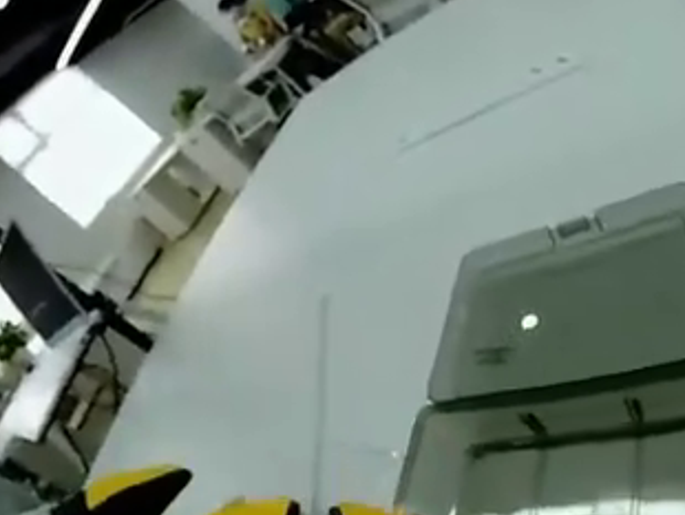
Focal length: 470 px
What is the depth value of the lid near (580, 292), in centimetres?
23.3 centimetres
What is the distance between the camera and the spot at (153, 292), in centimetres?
408.2 centimetres
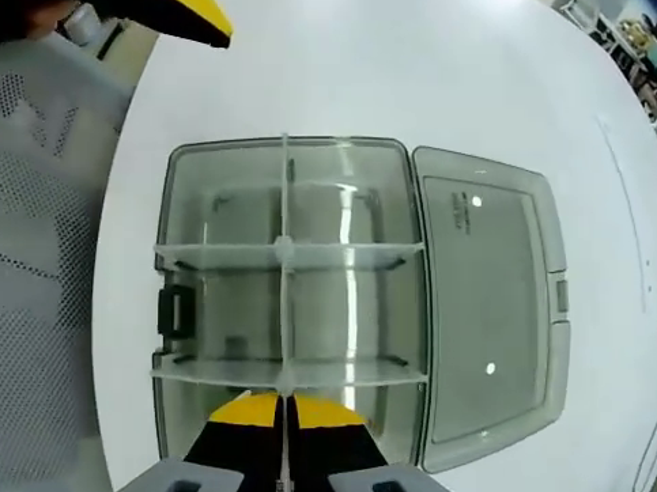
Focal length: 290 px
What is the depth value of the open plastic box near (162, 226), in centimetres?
11.3 centimetres
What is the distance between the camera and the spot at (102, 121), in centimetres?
17.5 centimetres
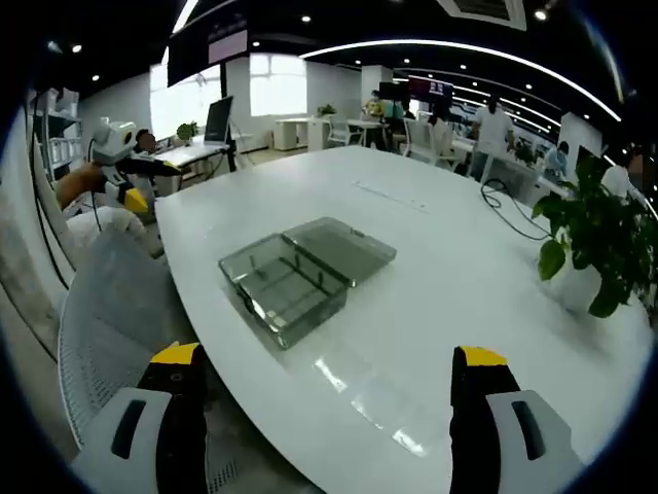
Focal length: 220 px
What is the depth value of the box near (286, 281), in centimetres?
33.3 centimetres
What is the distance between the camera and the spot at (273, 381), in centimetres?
20.7 centimetres
